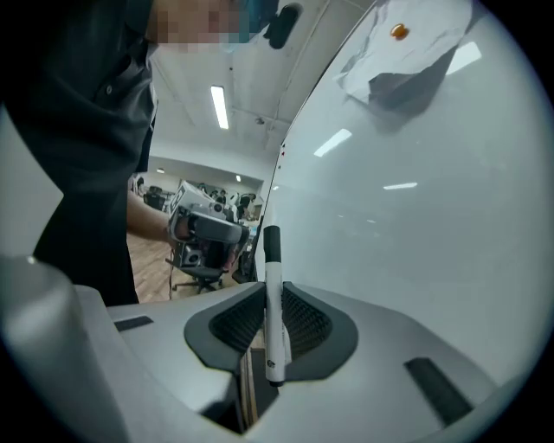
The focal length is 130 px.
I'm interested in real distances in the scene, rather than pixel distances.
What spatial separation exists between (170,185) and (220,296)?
223.37 inches

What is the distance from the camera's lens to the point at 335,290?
14.1 centimetres

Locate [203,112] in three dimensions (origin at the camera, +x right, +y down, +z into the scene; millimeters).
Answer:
(-1585, -2365, 2160)

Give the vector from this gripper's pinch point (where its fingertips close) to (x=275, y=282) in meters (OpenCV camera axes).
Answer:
(0.006, 0.002, 0.003)

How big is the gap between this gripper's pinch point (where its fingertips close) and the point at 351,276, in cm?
8.9

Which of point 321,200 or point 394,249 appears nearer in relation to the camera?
point 394,249

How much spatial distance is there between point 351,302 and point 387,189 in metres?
0.105

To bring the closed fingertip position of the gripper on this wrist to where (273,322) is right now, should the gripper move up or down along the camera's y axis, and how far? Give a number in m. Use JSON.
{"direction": "down", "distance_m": 0.037}

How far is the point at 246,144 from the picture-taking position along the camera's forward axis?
10.707 feet

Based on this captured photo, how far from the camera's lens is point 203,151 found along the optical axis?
10.157 ft

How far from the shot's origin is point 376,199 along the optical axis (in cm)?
11.4

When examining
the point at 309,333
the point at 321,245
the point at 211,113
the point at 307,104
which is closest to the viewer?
the point at 309,333

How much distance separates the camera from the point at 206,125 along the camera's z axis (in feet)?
8.666

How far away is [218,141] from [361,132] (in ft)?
13.025

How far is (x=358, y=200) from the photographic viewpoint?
138 mm

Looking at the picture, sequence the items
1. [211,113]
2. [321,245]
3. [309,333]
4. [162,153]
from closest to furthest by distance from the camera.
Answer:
[309,333] < [321,245] < [211,113] < [162,153]

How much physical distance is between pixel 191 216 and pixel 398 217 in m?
0.269

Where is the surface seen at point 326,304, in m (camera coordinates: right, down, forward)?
(0.030, 0.051, 0.069)

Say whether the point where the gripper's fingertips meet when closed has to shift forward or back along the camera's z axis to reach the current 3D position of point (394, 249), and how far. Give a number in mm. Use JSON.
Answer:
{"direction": "back", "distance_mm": 20}

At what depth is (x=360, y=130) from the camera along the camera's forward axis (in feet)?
0.465

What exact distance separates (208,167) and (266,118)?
82.58 inches

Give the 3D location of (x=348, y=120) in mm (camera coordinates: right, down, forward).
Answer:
(117, -163, 169)

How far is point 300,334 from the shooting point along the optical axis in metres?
0.077

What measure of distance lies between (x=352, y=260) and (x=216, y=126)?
12.906 feet

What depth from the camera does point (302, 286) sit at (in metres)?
0.095

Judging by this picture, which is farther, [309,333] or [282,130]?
[282,130]

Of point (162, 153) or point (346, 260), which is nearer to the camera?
point (346, 260)
